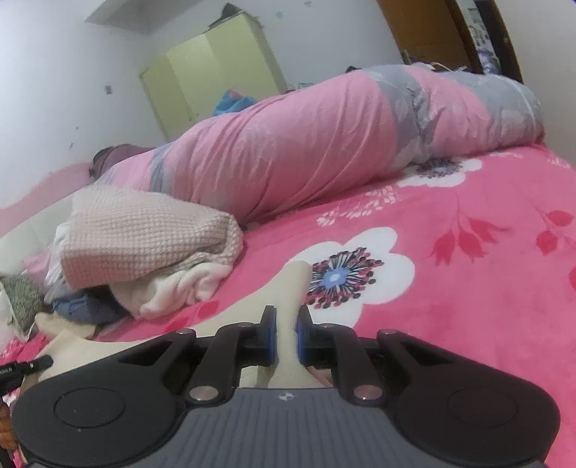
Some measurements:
- Does the yellow-green wardrobe located at (x=206, y=77) fall at a range of less than 81 cm from the camera? Reply YES or NO.
= NO
- Give the 3D distance separating the spot at (x=372, y=266) and the yellow-green wardrobe located at (x=206, y=77). Report lengths in centimetres. A rough figure will do. Number only.
= 212
- What is the true 3D distance from the spot at (x=385, y=297) to the spot at (x=98, y=106) in centimetres? A rough figure will do. Number only.
= 215
- Please give distance of the spot at (x=491, y=115) from the spot at (x=161, y=207). Report lengths in centimetres. A rough figure will do. Number only.
= 86
- depth of the spot at (x=372, y=266)
Report lengths in centimetres. A rough figure will do. Number only.
= 40
- Distance, the spot at (x=378, y=220) to the spot at (x=139, y=127) in centimetres? A rough figure will do. Number only.
= 212
- Estimate how far from the lens the spot at (x=385, y=297) is. Report lengths in centimetres. A rough figure will do. Number only.
= 34
